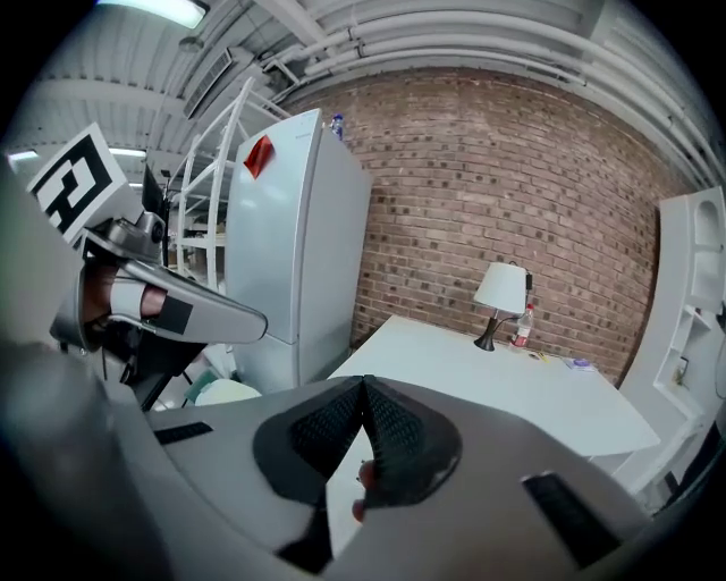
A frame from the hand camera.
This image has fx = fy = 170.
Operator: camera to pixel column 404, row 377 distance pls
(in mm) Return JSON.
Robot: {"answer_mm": 434}
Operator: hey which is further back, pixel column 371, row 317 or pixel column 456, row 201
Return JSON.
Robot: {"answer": "pixel column 371, row 317"}
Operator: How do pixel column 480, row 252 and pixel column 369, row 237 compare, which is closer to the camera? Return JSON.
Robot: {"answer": "pixel column 480, row 252"}
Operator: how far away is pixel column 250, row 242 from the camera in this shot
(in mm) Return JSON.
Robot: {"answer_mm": 594}
